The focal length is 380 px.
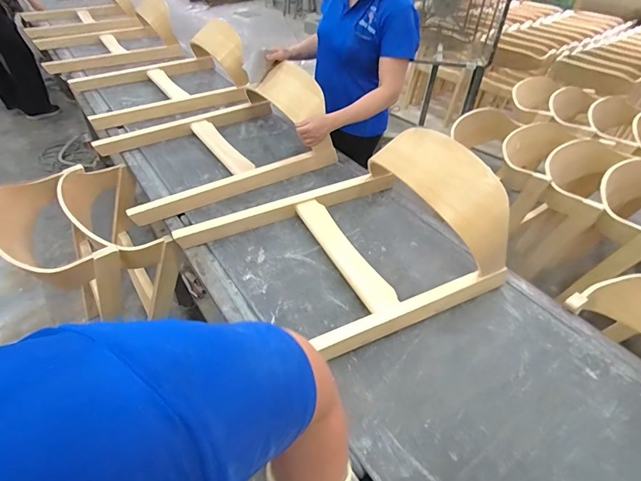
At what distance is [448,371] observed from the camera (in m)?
0.820

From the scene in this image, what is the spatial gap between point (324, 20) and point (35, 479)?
1.492 metres

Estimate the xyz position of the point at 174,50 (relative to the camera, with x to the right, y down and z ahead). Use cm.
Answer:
(-92.0, -119.5, 237.7)

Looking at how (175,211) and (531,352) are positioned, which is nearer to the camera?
(531,352)

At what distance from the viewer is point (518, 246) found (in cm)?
214.6

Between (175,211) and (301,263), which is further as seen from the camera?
(175,211)

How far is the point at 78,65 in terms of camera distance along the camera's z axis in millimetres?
2239

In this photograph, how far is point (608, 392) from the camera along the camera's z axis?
2.646 feet

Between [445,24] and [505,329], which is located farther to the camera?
[445,24]

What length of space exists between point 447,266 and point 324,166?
594 mm

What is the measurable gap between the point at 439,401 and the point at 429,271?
35.1 cm

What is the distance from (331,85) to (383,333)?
0.927 meters

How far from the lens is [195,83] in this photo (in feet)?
6.684

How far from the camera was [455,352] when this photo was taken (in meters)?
0.852

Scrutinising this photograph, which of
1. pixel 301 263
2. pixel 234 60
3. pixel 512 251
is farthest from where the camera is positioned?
pixel 512 251

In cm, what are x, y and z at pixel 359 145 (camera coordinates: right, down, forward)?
(15.9, -38.9, 155.4)

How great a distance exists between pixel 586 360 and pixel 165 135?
1.563 meters

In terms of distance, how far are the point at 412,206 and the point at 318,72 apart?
0.607 m

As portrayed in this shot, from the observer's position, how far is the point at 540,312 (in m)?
0.951

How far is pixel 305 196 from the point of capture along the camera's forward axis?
1.195 metres

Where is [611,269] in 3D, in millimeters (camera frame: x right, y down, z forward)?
(964, 94, 1289)

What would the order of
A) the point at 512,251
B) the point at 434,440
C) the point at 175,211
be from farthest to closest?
the point at 512,251 > the point at 175,211 > the point at 434,440

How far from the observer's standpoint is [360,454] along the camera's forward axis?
0.698m
